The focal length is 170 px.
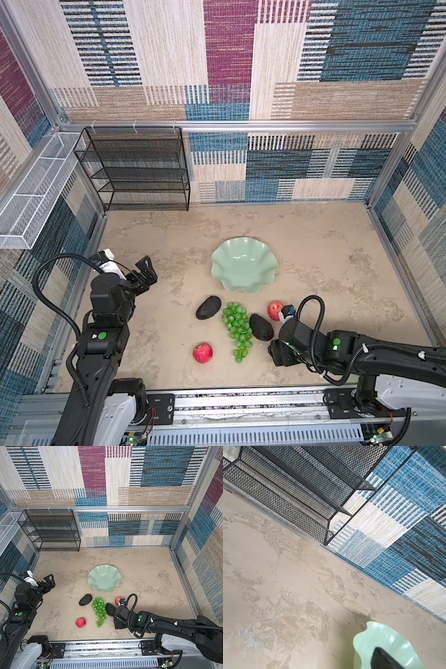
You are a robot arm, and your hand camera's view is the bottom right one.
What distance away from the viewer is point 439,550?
0.669m

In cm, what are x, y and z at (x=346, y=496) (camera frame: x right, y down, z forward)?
(2.7, -17.0, 53.4)

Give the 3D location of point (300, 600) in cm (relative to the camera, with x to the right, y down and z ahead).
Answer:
(-8.4, 9.9, 39.9)

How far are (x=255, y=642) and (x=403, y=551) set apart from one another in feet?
1.850

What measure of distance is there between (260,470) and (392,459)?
0.362 metres

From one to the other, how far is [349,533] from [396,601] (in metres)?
0.301

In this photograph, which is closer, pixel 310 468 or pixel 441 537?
pixel 310 468

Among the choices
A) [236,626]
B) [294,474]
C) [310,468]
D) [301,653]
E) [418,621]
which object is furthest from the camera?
[418,621]

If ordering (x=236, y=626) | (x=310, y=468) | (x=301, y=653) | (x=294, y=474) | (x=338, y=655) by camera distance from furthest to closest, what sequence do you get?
(x=310, y=468) > (x=294, y=474) > (x=338, y=655) > (x=301, y=653) > (x=236, y=626)

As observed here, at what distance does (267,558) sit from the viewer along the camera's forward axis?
0.407 meters

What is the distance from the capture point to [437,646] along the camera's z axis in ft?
2.266

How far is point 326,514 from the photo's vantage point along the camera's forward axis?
1.778 feet

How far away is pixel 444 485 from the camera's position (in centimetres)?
53.6

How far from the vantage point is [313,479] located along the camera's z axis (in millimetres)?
496

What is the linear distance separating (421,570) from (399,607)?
152 mm

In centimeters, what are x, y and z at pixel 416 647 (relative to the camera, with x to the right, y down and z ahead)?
(24.1, 26.3, 60.0)

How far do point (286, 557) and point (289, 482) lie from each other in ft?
0.702

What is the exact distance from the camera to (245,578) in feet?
1.088

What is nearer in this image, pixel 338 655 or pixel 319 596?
pixel 338 655

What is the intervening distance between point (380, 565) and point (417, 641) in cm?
25.7

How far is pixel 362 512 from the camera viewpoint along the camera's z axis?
57.6 centimetres

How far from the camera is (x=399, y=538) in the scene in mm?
638

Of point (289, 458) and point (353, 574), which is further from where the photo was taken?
point (353, 574)
